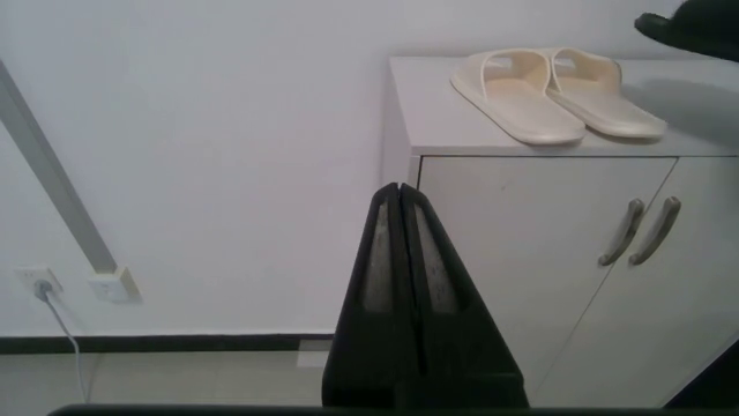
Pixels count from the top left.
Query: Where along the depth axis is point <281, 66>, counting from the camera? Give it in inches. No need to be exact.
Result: 18in
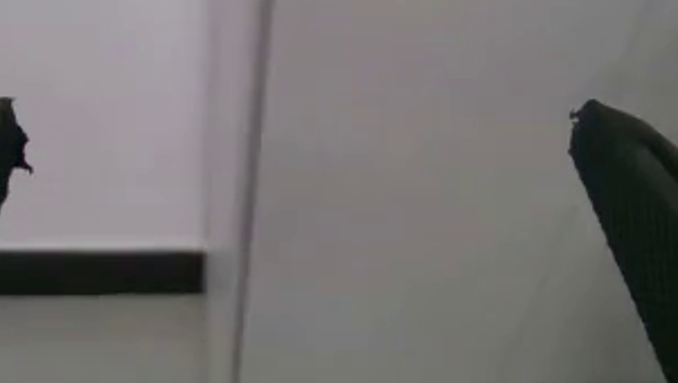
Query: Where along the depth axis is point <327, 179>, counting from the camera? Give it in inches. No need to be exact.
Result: 18in
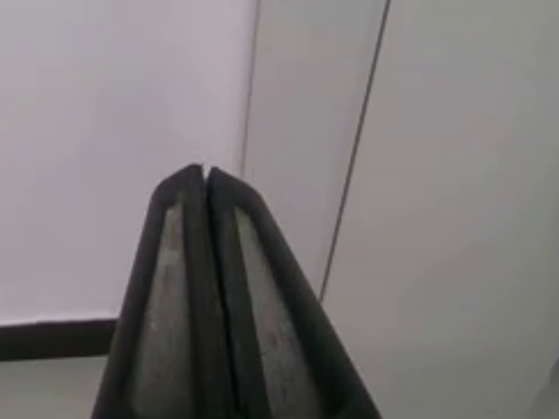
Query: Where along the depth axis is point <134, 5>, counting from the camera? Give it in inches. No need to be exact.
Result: 23in
